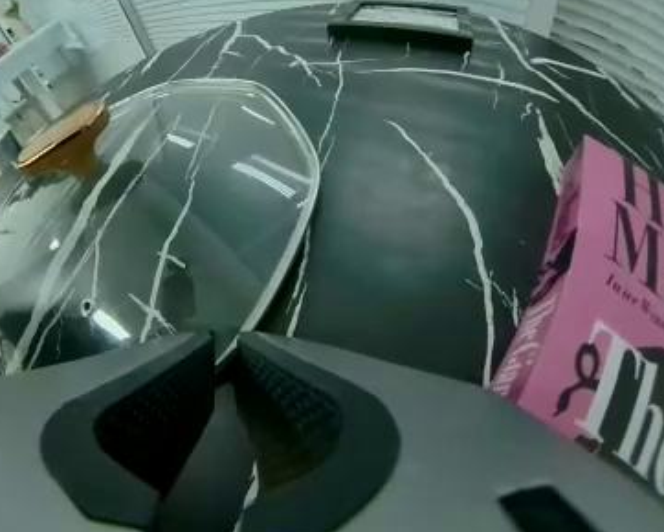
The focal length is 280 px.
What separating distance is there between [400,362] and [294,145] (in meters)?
0.140

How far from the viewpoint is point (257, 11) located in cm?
42.6

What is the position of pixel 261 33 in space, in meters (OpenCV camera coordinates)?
(-0.072, -0.301, 0.271)

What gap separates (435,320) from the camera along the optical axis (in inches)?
5.08

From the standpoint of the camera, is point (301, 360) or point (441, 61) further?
point (441, 61)

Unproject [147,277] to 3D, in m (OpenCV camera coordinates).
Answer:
(-0.100, 0.011, 0.133)

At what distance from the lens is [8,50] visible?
1.503 ft

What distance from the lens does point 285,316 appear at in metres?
0.129

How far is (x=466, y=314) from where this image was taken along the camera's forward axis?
130 mm

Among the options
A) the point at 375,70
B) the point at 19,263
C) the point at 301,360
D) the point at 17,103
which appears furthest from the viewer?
the point at 17,103

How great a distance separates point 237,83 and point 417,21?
218 millimetres

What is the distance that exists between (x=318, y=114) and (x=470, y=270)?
0.477ft

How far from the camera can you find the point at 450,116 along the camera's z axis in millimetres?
185

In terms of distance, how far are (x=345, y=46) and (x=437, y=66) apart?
3.84 inches

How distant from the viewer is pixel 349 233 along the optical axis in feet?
0.481

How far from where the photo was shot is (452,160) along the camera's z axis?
0.548 ft

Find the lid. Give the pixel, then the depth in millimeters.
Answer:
(143, 215), 150 millimeters

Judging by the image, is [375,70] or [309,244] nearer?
[309,244]
